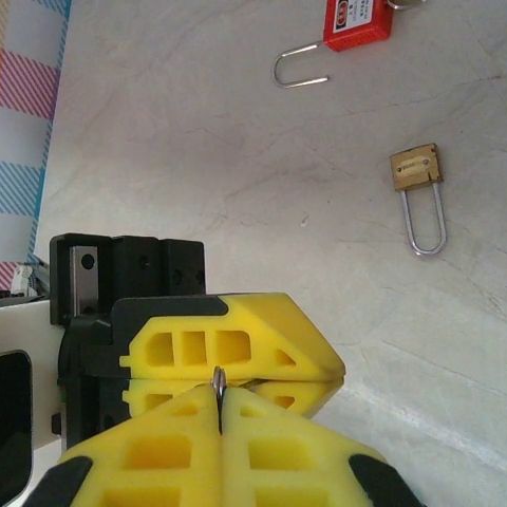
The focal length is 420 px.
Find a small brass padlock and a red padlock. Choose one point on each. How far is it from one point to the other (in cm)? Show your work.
Small brass padlock: pixel (415, 168), depth ≈ 27.6 cm
Red padlock: pixel (355, 21), depth ≈ 30.1 cm
Offset in the image plane ≈ 11.7 cm
Depth offset = 30.1 - 27.6 = 2.5 cm
Straight-line distance = sqrt(offset in the image plane^2 + depth offset^2) = sqrt(11.7^2 + 2.5^2) = 12.0 cm
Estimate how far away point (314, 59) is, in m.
0.347
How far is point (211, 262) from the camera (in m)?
0.420
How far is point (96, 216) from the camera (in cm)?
57.7
